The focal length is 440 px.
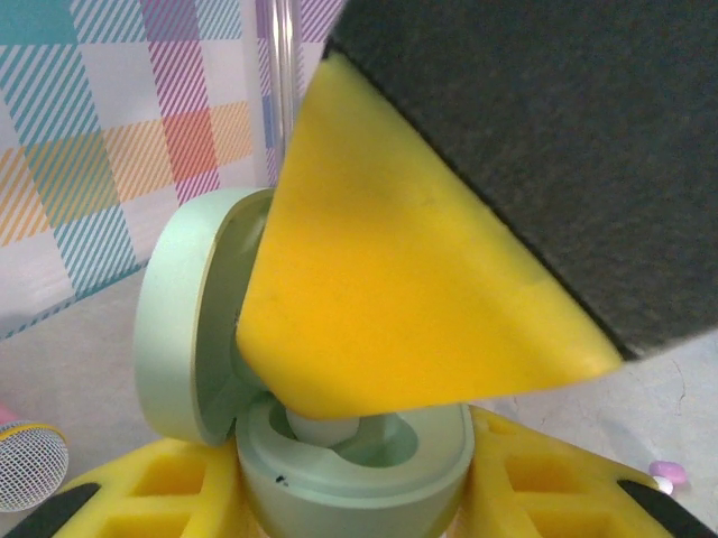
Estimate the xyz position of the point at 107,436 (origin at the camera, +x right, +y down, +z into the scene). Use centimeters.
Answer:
(-18.5, 12.6, 32.9)

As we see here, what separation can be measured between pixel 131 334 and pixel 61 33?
31.1 centimetres

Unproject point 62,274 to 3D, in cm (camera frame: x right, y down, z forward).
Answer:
(-32.7, 0.4, 49.1)

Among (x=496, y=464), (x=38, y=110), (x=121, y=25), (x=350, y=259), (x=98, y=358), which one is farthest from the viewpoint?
(x=121, y=25)

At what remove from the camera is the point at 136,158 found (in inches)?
21.49

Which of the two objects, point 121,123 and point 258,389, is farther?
point 121,123

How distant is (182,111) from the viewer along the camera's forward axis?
1.948 feet

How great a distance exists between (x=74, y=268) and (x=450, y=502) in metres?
0.555

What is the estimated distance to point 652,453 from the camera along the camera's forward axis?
32.4cm

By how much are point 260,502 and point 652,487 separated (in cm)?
5.4

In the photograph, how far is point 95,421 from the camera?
34.1 centimetres

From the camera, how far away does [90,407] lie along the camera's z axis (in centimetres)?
35.4

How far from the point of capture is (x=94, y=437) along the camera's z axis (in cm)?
32.8

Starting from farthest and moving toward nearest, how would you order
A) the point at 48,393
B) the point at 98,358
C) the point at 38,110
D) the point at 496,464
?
the point at 38,110 → the point at 98,358 → the point at 48,393 → the point at 496,464

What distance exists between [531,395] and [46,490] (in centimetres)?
36.1

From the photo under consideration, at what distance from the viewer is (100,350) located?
41.6cm

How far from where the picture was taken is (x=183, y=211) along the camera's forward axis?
0.062m

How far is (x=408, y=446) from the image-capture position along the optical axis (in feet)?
0.222

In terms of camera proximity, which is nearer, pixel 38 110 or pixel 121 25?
pixel 38 110

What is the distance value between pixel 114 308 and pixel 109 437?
7.35 inches

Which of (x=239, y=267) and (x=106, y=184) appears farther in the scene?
(x=106, y=184)

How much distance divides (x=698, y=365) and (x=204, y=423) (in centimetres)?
49.7

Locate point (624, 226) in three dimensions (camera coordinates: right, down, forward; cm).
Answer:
(2.0, -0.3, 3.2)
